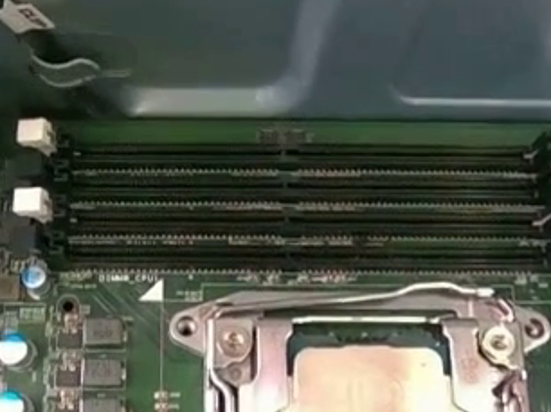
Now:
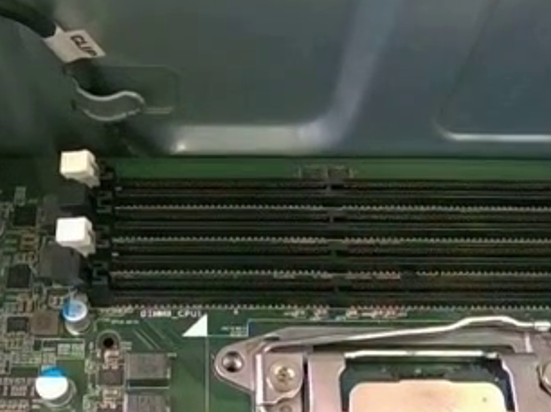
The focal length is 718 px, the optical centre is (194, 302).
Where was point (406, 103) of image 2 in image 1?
[360, 70]
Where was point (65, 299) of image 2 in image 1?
[26, 264]
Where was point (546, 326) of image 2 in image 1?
[489, 292]
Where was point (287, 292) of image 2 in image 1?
[240, 258]
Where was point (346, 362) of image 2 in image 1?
[294, 327]
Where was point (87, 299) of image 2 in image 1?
[46, 265]
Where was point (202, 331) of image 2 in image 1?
[158, 296]
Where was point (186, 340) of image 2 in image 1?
[142, 304]
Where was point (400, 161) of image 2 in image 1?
[358, 124]
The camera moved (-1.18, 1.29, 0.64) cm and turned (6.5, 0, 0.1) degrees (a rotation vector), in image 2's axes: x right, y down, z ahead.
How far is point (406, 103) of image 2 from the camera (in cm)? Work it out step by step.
Same point in image 1: (360, 70)
Lens distortion: small
Corrected for the turn = (360, 70) rotated by (-6.5, 0, -0.1) degrees = (355, 157)
Disparity in y = 157 - 103 = 54 px
Pixels from centre = 157 - 302 = -145 px
Depth = (focal length * move down - pixels from centre * move ahead) / disparity = (718 * 1.29 - (-145) * 0.64) / 54 = (926.22 - (-92.8)) / 54 = 1019.02 / 54 = 18.9 cm
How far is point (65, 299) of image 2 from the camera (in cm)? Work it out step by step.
Same point in image 1: (26, 264)
Lens distortion: small
Corrected for the turn = (26, 264) rotated by (-6.5, 0, -0.1) degrees = (26, 346)
Disparity in y = 346 - 299 = 47 px
Pixels from centre = 346 - 302 = 44 px
Depth = (focal length * move down - pixels from centre * move ahead) / disparity = (718 * 1.29 - 44 * 0.64) / 47 = (926.22 - 28.16) / 47 = 898.06 / 47 = 19.1 cm
